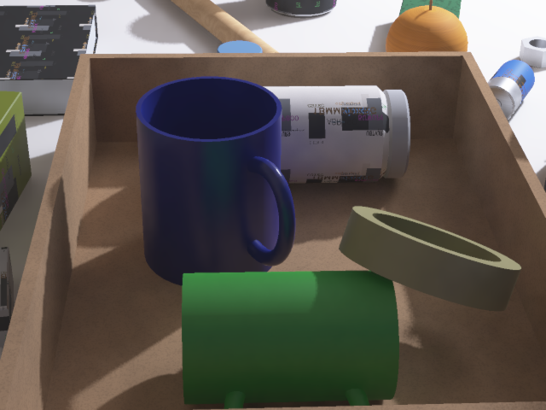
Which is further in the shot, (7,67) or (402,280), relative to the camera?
(7,67)

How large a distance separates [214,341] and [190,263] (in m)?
0.128

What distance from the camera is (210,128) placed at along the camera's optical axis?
2.277ft

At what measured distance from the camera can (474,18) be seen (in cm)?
106.5

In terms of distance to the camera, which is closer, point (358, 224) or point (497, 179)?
point (358, 224)

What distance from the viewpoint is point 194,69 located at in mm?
792

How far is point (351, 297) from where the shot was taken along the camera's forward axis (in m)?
0.538

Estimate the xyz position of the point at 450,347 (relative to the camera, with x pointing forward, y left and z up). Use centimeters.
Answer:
(61.3, -10.4, -8.4)

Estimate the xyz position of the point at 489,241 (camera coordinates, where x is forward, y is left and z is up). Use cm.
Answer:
(70.9, -14.8, -2.5)

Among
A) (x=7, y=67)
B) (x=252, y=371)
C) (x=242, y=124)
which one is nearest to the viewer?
(x=252, y=371)

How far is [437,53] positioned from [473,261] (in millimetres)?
303

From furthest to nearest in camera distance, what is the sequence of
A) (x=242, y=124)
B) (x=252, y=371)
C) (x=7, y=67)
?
(x=7, y=67), (x=242, y=124), (x=252, y=371)

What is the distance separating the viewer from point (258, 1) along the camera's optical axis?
1.097 meters

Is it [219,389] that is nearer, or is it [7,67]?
[219,389]

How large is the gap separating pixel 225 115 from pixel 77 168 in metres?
0.108

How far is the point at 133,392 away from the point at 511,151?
285 millimetres

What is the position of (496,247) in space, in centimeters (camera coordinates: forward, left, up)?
(70.3, -15.1, -2.9)

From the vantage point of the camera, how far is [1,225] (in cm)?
71.6

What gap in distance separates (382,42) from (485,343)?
0.461 meters

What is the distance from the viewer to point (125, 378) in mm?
584

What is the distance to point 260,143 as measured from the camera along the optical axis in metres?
0.617

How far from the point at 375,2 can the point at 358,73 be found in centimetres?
32.1

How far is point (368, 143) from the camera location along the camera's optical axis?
72.9 centimetres
